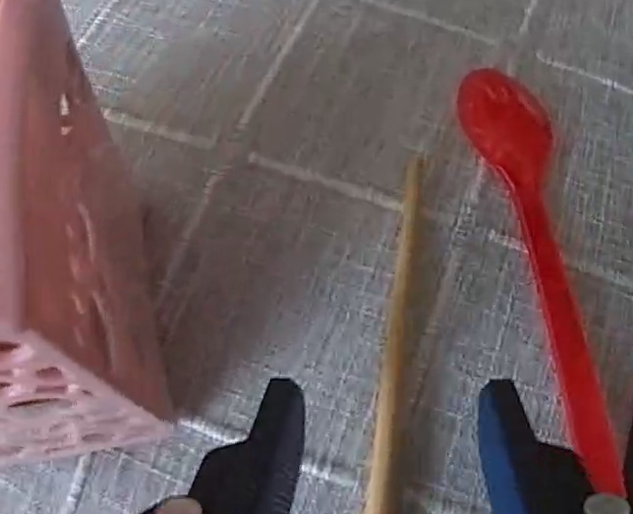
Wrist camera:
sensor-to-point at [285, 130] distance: 173 mm
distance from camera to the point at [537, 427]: 138 mm
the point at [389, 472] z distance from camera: 135 mm
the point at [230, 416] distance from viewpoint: 143 mm
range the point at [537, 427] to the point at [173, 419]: 88 mm
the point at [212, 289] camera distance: 155 mm
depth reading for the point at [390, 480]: 135 mm
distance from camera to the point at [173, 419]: 135 mm
